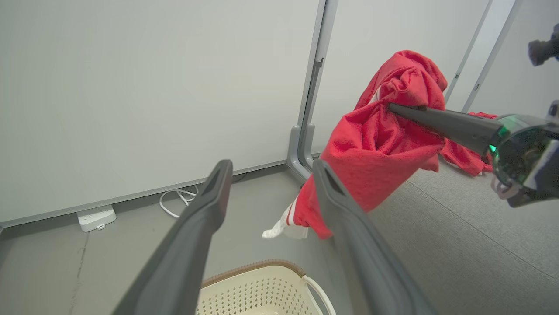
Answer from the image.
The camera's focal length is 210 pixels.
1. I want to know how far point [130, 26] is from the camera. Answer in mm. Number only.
468
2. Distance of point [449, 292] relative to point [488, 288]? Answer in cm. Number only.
6.3
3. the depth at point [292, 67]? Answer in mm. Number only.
730
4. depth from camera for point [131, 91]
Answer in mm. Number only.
530
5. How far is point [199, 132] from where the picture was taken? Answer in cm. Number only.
67.9
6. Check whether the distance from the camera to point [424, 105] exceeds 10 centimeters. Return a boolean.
true
